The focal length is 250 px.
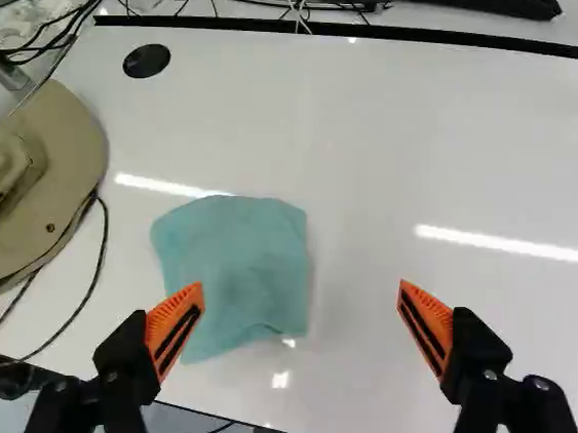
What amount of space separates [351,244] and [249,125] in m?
0.242

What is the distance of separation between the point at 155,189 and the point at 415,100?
41.6 centimetres

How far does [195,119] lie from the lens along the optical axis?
410 millimetres

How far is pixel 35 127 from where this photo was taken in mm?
373

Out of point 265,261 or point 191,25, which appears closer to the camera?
point 265,261

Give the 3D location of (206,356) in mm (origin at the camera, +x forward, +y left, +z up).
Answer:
(241, 83, -142)

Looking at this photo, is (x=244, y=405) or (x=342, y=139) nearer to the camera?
(x=244, y=405)

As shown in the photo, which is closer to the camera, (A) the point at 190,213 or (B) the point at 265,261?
(B) the point at 265,261

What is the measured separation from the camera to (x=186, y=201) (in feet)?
1.149

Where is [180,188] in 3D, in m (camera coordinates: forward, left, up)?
(0.360, 0.155, 0.039)

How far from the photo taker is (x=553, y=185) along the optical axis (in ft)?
1.027

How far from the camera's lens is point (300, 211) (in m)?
0.316

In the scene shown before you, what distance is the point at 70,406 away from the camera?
3.70 inches

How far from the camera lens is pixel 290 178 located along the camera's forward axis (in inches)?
13.84

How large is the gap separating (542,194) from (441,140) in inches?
5.77

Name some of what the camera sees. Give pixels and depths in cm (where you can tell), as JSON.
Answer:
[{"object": "blue-green cloth towel", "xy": [237, 270], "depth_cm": 24.4}, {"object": "white table", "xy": [372, 122], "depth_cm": 37.8}, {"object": "beige fabric hat", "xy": [46, 183], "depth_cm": 35.4}, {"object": "thin black cord", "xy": [95, 277]}]

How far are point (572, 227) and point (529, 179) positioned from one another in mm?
78

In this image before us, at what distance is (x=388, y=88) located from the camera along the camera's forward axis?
40.2 cm
